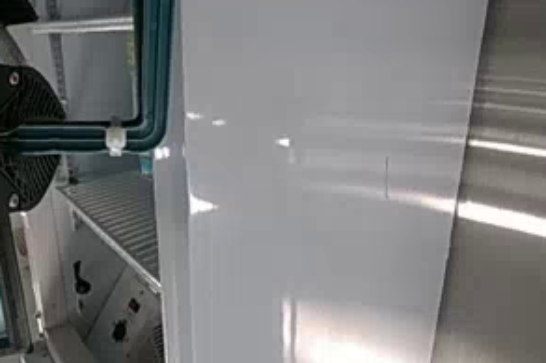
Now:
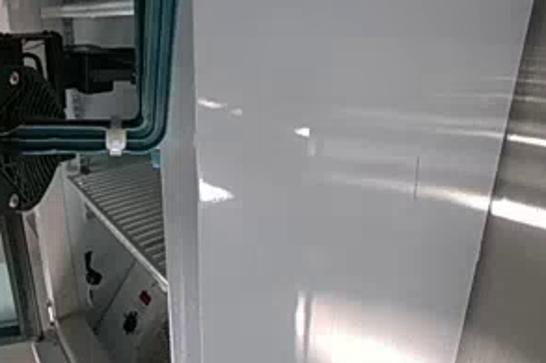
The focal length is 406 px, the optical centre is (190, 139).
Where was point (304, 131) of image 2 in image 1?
[284, 141]
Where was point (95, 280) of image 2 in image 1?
[85, 289]
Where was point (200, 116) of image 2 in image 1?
[188, 126]
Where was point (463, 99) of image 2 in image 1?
[427, 108]
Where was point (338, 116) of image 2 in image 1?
[313, 126]
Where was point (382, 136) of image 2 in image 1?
[355, 144]
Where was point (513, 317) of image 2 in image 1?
[480, 310]
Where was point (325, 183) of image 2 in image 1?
[303, 188]
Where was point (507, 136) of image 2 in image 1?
[469, 142]
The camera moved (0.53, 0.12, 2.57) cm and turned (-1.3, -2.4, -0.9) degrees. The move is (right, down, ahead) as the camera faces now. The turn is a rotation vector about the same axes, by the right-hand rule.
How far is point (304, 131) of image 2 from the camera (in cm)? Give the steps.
In image 1: (284, 141)
Lens distortion: small
With the camera's turn undone = (284, 141) rotated by (1.3, 2.4, 0.9) degrees = (302, 133)
Disparity in x = 302 − 304 = -2 px, too small to triangulate
Depth by eye ≈ 29.1 cm
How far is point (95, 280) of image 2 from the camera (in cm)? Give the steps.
In image 1: (85, 289)
Lens distortion: small
With the camera's turn undone = (85, 289) rotated by (1.3, 2.4, 0.9) degrees = (101, 276)
Disparity in x = 101 − 95 = 6 px, too small to triangulate
Depth by eye ≈ 79.5 cm
